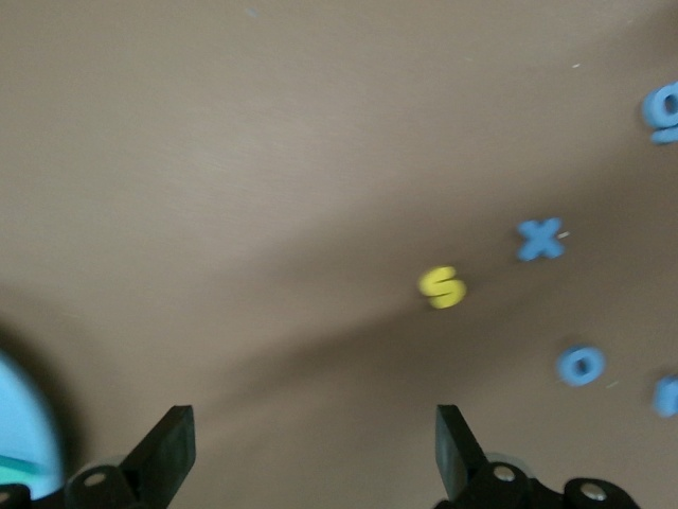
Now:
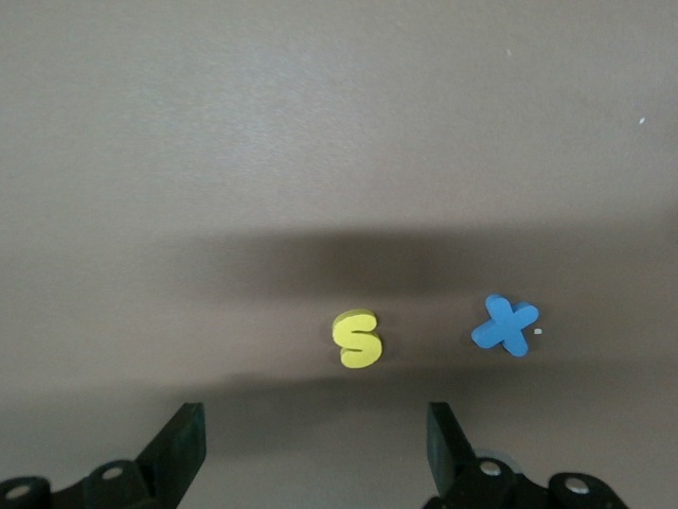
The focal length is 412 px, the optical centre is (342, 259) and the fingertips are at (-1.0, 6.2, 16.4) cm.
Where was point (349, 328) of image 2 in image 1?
[432, 281]
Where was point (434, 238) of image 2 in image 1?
[465, 199]
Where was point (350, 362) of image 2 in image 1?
[441, 304]
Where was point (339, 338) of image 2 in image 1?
[426, 291]
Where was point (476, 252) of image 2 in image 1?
[497, 198]
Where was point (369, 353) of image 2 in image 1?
[456, 293]
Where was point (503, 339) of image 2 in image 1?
[541, 249]
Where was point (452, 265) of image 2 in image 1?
[485, 213]
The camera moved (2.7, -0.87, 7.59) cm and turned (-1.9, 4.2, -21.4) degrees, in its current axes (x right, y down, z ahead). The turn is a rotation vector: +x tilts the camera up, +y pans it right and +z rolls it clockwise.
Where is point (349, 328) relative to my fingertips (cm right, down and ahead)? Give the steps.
In image 1: (432, 281)
Lens distortion: small
Without the rotation = (432, 281) rotated by (1.9, -4.2, 21.4) degrees = (390, 293)
Shift in x = 390 - 349 = 41 px
Pixels from centre = 390 - 342 = 48 px
Depth = (focal length * move right - pixels from centre * move ahead) / shift = (412 * 2.7 - 48 * 7.59) / 41 = (1112.4 - 364.32) / 41 = 748.08 / 41 = 18.2 cm
Right of the camera = (x - centre x) * depth / focal length = (349 - 342) * 18.2 / 412 = 0.3 cm
Down from the camera = (y - centre y) * depth / focal length = (328 - 259) * 18.2 / 412 = 3.0 cm
Offset = (right, down, depth) - fingertips = (0.3, 3.0, 18.2) - (-1.0, 6.2, 16.4) = (1.3, -3.2, 1.8) cm
Between the fingers? no
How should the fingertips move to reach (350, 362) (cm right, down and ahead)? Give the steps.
In image 1: (441, 304)
Lens distortion: small
Without the rotation = (441, 304) rotated by (1.9, -4.2, 21.4) degrees = (390, 317)
Shift in y = 317 - 362 = -45 px
Pixels from centre = 317 - 259 = 58 px
Depth = (focal length * move down - pixels from centre * move ahead) / shift = (412 * (-0.87) - 58 * 7.59) / (-45) = (-358.44 - 440.22) / (-45) = -798.66 / (-45) = 17.7 cm
Right of the camera = (x - centre x) * depth / focal length = (350 - 342) * 17.7 / 412 = 0.3 cm
Down from the camera = (y - centre y) * depth / focal length = (362 - 259) * 17.7 / 412 = 4.4 cm
Offset = (right, down, depth) - fingertips = (0.3, 4.4, 17.7) - (-1.0, 6.2, 16.4) = (1.3, -1.8, 1.3) cm
Between the fingers? maybe
